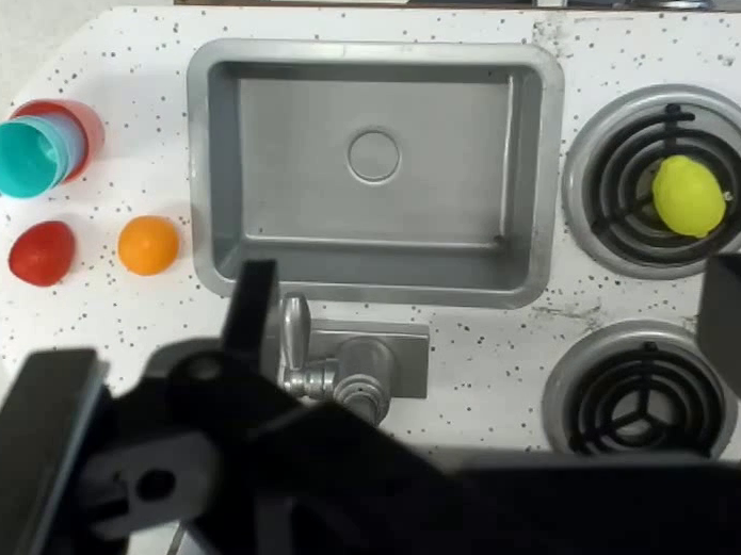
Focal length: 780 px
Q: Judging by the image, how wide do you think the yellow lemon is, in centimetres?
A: 4.6
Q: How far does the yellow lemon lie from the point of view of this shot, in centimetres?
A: 48.7
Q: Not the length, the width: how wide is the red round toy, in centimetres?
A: 4.0
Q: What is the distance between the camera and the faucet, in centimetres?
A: 52.1
